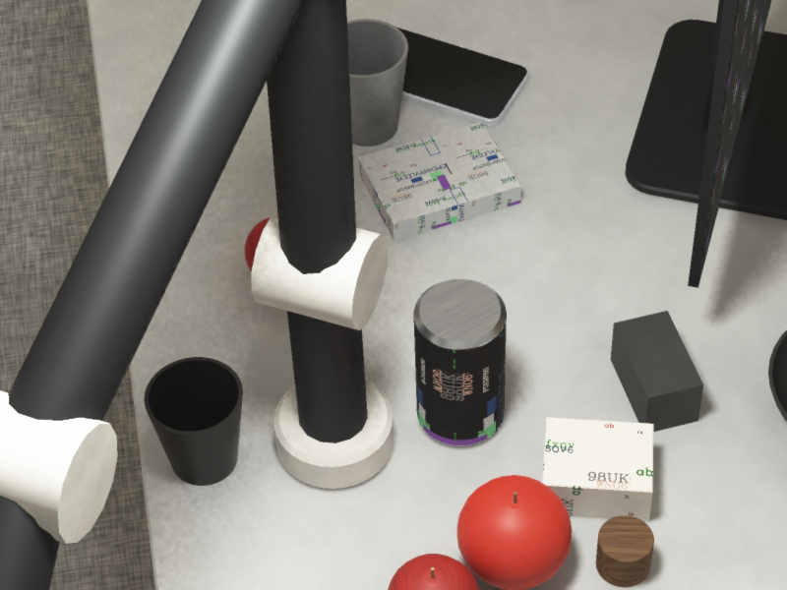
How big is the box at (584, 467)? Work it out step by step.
True size ~ 7.8 cm
Endpoints: (543, 465), (653, 472)
Apparent size = sqrt((653 - 543)**2 + (472 - 465)**2) = 110 px
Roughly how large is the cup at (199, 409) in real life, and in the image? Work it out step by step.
True size ~ 9.4 cm
Endpoints: (177, 360), (229, 474)
Apparent size = sqrt((229 - 177)**2 + (474 - 360)**2) = 125 px
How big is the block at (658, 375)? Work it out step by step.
True size ~ 8.8 cm
Endpoints: (632, 318), (681, 425)
Apparent size = sqrt((681 - 632)**2 + (425 - 318)**2) = 118 px
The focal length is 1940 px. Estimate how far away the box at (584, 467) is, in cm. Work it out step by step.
Depth = focal length * true size / apparent size = 1940 * 7.8 / 110 = 137.6 cm
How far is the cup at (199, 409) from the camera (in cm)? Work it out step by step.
Depth = focal length * true size / apparent size = 1940 * 9.4 / 125 = 145.9 cm
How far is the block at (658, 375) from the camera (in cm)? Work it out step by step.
Depth = focal length * true size / apparent size = 1940 * 8.8 / 118 = 144.7 cm
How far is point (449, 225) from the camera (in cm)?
160.2
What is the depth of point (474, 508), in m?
1.337
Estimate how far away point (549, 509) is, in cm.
133.1
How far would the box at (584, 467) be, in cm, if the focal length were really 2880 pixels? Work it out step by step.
Depth = focal length * true size / apparent size = 2880 * 7.8 / 110 = 204.2 cm
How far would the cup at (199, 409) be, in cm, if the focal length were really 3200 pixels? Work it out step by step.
Depth = focal length * true size / apparent size = 3200 * 9.4 / 125 = 240.6 cm
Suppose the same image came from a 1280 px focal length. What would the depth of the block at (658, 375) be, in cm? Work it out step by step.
Depth = focal length * true size / apparent size = 1280 * 8.8 / 118 = 95.5 cm
